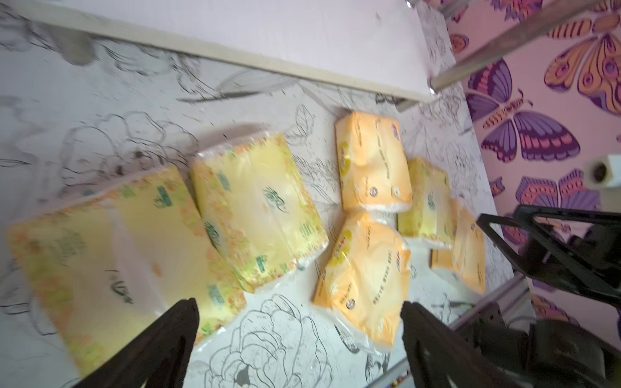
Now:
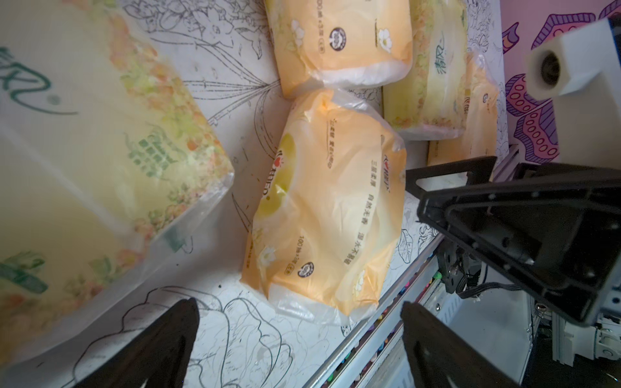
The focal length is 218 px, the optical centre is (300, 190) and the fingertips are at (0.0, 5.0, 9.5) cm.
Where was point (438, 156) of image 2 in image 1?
[438, 261]
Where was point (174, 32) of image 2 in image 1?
[304, 180]
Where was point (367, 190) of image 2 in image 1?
[386, 264]
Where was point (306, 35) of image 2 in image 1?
[360, 190]
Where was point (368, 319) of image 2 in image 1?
[385, 377]
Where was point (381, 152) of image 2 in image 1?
[395, 247]
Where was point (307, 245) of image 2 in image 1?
[353, 288]
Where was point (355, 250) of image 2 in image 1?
[379, 295]
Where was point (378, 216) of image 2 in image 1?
[392, 283]
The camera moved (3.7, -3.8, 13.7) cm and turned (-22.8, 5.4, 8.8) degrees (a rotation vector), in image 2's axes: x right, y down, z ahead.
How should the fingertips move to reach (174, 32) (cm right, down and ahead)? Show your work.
In image 1: (304, 180)
Lens distortion: small
Corrected for the turn = (304, 180) rotated by (22.8, -5.4, -8.8) degrees = (274, 88)
Shift in x = 274 - 174 = 100 px
Pixels from centre = 274 - 300 = -26 px
Depth = (focal length * move right - pixels from centre * move ahead) / shift = (218 * 3.7 - (-26) * 13.7) / 100 = (806.6 - (-356.2)) / 100 = 1162.8 / 100 = 11.6 cm
Right of the camera: about -6.7 cm
Down from the camera: about -7.9 cm
From the fingertips = (right, down, depth) - fingertips = (-6.7, -7.9, 11.6) - (0.0, 5.0, 9.5) = (-6.7, -12.9, 2.1) cm
If I closed now, would that point be between the fingertips? no
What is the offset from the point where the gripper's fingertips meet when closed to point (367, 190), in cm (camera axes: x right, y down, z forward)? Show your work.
In image 1: (386, 264)
Lens distortion: small, but non-square pixels can throw off triangulation
Estimated depth: about 13.1 cm
Right of the camera = (x - centre x) * depth / focal length = (367 - 300) * 13.1 / 218 = 4.0 cm
Down from the camera = (y - centre y) * depth / focal length = (190 - 190) * 13.1 / 218 = 0.0 cm
From the fingertips = (right, down, depth) - fingertips = (4.0, 0.0, 13.1) - (0.0, 5.0, 9.5) = (4.0, -5.0, 3.6) cm
If I closed now, would that point be between the fingertips? no
